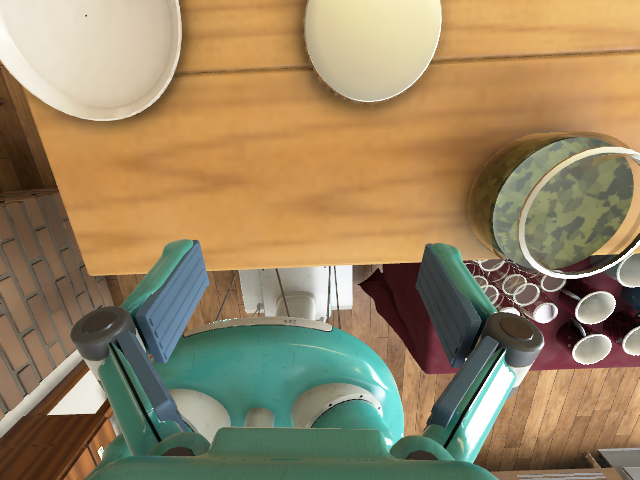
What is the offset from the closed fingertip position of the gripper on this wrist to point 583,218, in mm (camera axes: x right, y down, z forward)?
(165, -24, 49)

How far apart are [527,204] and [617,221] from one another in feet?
0.254

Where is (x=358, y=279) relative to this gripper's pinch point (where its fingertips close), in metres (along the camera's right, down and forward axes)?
(0.197, 0.188, 1.380)

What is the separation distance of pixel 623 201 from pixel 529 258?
0.072 m

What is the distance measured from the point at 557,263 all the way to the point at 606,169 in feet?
0.201

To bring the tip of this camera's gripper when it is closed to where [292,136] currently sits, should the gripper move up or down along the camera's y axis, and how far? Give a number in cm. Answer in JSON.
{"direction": "up", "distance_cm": 7.8}

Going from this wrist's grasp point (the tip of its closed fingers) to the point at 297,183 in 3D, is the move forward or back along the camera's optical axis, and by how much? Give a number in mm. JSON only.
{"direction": "forward", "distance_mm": 72}

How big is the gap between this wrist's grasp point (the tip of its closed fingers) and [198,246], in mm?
49

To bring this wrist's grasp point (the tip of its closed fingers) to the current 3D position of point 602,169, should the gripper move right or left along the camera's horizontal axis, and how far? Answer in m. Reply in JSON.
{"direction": "right", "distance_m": 0.167}

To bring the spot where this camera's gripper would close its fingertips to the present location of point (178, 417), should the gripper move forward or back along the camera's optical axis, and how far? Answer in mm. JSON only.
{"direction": "back", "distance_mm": 61}

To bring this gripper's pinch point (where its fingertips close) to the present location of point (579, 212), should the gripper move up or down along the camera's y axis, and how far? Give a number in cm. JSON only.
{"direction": "up", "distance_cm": 2.7}

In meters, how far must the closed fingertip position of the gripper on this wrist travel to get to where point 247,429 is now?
0.084

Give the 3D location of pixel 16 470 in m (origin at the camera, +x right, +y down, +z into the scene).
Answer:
(-0.910, 0.691, 0.903)

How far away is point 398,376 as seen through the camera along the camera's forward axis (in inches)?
68.44

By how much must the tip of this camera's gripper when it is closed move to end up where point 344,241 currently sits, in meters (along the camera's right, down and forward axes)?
(0.021, -0.009, 0.087)

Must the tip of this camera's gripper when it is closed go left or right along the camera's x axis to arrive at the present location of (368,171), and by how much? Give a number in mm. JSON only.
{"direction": "right", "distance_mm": 36}

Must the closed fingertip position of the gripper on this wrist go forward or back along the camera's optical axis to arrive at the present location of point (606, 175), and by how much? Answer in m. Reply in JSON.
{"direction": "forward", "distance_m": 0.040}

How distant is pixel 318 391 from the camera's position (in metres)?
0.510

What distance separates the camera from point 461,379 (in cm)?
7.6

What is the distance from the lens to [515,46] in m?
0.179
